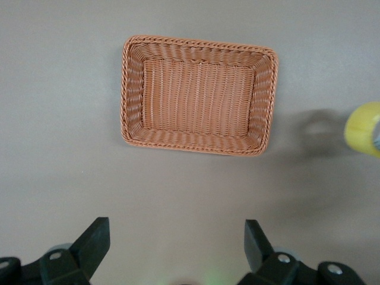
Does the end effector need a leftward or rightward shift to align with the tape @ (364, 129)? Tell me briefly. Right, that's it.
What is the remaining forward travel for the fingers to reach the basket @ (199, 94) (mm)? Tell me briefly. Roughly 364 millimeters ahead of the tips.
Does the basket @ (199, 94) lie on the left-hand or right-hand side of the gripper? Answer in a sentence. That's right.
From the fingertips, how far forward (along the gripper axis) is the tape @ (364, 129) (mm)? Tell me briefly. About 217 millimeters.
